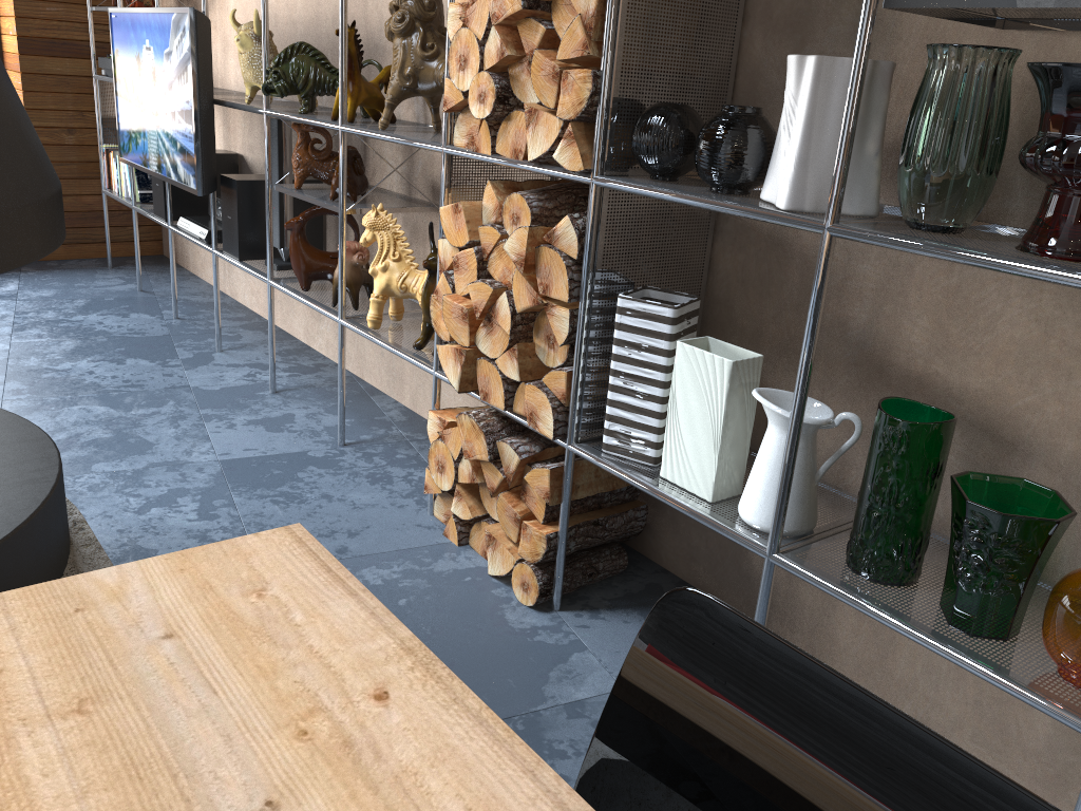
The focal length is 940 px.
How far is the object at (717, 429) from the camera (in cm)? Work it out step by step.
Opposite edges: (721, 340), (698, 497)
True size ≈ 31.1 cm
Size in pixels = √((721 - 698)² + (497 - 340)²) = 159 px
Depth = focal length × true size / size in pixels = 940 × 31.1 / 159 = 183.9 cm
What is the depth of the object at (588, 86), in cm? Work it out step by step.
Opposite edges: (558, 102), (654, 102)
True size ≈ 19.7 cm
Size in pixels = 654 - 558 = 96 px
Depth = focal length × true size / size in pixels = 940 × 19.7 / 96 = 192.9 cm
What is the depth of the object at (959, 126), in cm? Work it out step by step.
Opposite edges: (973, 45), (938, 231)
True size ≈ 28.2 cm
Size in pixels = √((973 - 938)² + (231 - 45)²) = 189 px
Depth = focal length × true size / size in pixels = 940 × 28.2 / 189 = 140.3 cm
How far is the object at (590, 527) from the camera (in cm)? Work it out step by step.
Opposite edges: (518, 544), (646, 520)
True size ≈ 31.4 cm
Size in pixels = √((646 - 518)² + (544 - 520)²) = 130 px
Depth = focal length × true size / size in pixels = 940 × 31.4 / 130 = 227.0 cm
